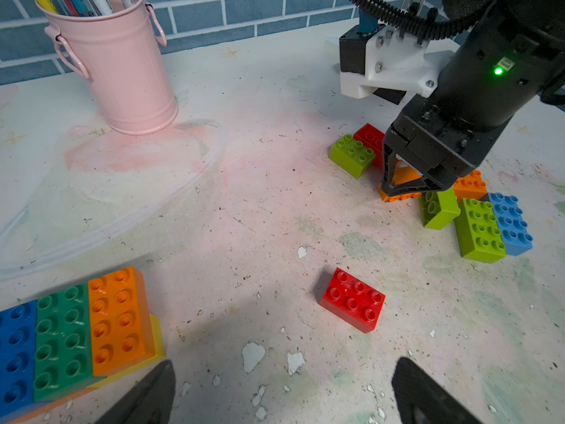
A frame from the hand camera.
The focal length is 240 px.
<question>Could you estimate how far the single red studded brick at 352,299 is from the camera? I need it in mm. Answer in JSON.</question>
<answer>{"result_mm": 196}</answer>
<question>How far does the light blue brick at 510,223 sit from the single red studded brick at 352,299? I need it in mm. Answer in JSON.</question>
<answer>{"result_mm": 198}</answer>
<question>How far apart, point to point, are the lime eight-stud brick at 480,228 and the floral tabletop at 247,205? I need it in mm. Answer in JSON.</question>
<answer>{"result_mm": 246}</answer>
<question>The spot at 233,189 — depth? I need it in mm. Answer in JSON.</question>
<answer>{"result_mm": 275}</answer>
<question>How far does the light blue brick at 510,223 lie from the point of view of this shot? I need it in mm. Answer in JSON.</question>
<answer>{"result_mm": 249}</answer>
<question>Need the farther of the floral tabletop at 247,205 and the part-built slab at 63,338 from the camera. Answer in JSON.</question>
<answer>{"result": "floral tabletop"}</answer>
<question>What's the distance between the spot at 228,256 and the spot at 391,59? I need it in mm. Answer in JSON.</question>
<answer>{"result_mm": 213}</answer>
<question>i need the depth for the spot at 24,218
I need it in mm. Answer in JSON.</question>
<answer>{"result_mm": 242}</answer>
